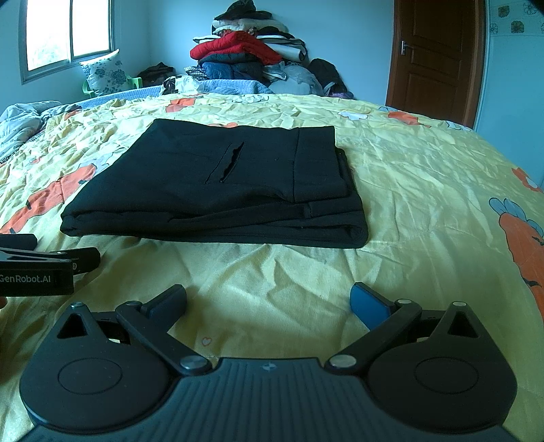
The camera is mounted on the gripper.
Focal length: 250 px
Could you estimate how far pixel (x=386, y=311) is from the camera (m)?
About 0.094 m.
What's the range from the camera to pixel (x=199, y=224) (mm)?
About 177 mm.
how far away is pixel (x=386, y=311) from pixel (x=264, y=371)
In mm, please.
About 64 mm.
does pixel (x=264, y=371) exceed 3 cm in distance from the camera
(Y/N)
Y.
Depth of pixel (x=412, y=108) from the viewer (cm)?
About 192.2 cm.
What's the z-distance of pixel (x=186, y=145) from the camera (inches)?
About 10.8 in.
